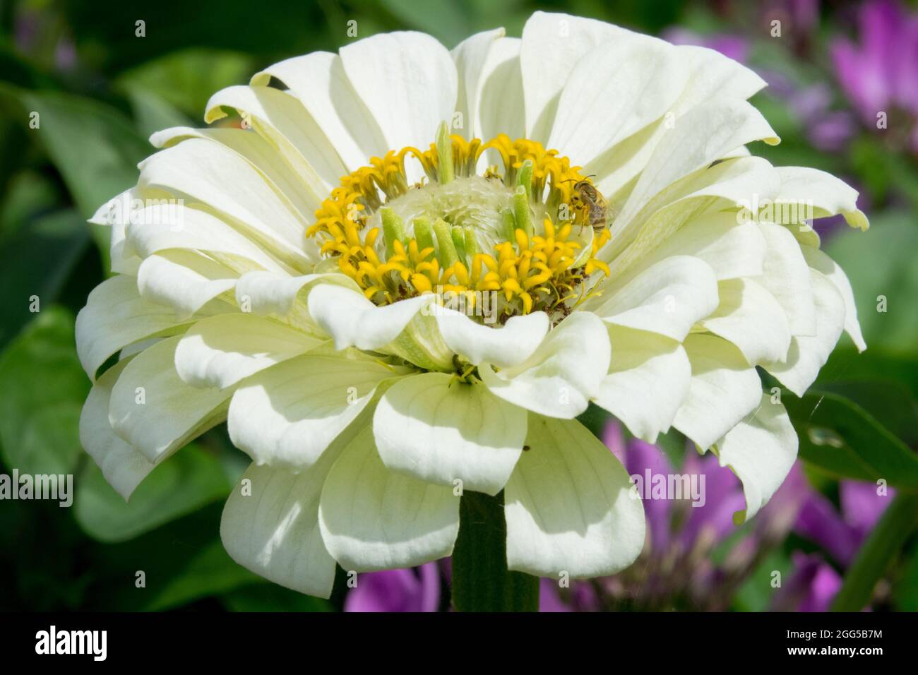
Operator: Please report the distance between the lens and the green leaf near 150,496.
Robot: It's roughly 9.7 inches from the lens.
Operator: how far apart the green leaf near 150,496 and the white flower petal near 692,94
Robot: Close to 4.0 inches.
